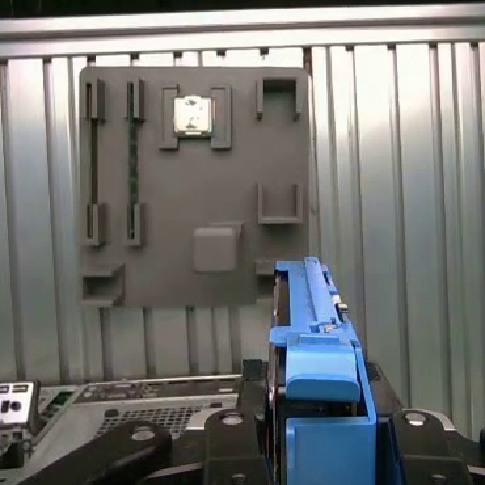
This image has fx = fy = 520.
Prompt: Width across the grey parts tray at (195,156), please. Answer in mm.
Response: 202

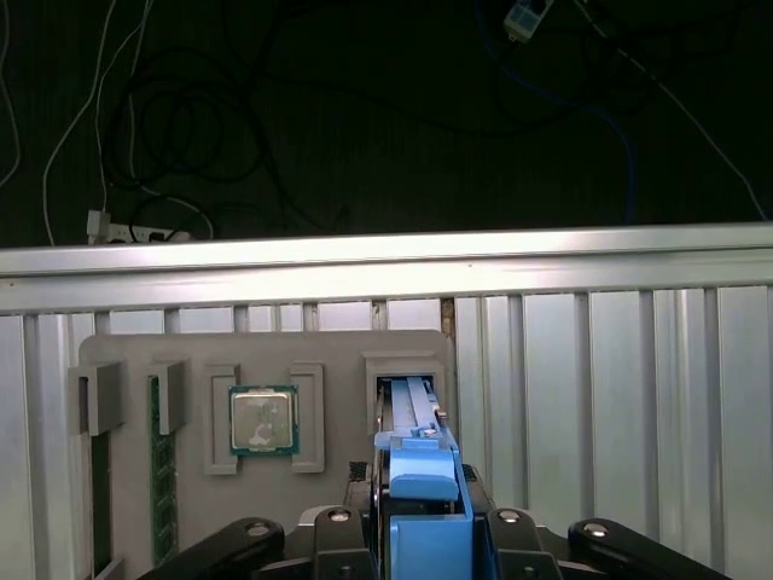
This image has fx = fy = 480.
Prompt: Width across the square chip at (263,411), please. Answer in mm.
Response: 35

